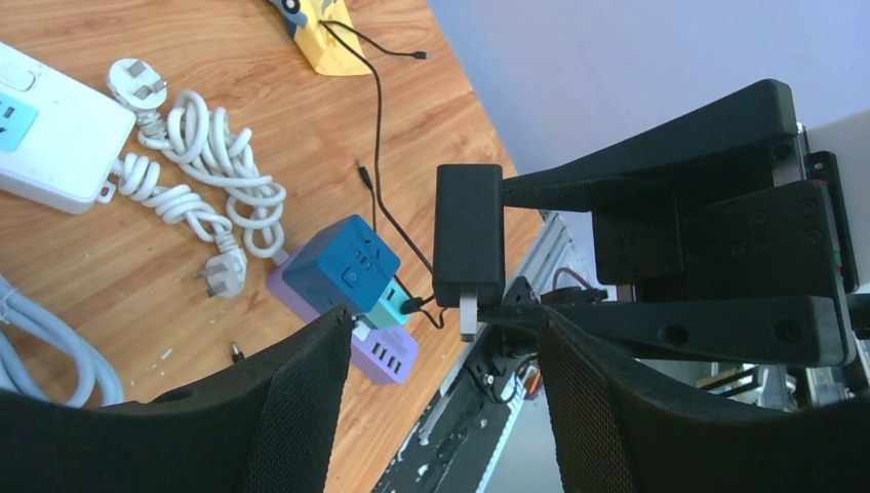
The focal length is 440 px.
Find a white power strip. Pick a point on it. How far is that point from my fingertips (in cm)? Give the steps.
Where the fingertips would meet: at (440, 306), depth ≈ 14.9 cm
White power strip: at (65, 123), depth ≈ 27.5 cm
Forward = object depth - fingertip depth = 27.5 - 14.9 = 12.6 cm
Right of the fingertips ≈ -23.7 cm
Down from the fingertips ≈ -9.8 cm
Straight-line distance = √(forward² + right² + down²) = √(12.6² + (-23.7)² + (-9.8)²) = 28.6 cm
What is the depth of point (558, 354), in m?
0.110
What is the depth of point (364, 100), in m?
0.526
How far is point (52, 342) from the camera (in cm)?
24.5
